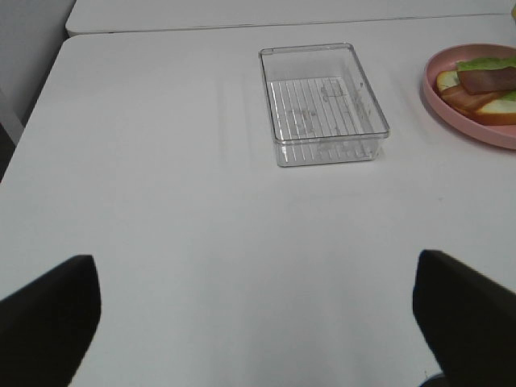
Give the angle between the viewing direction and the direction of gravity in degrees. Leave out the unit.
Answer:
39
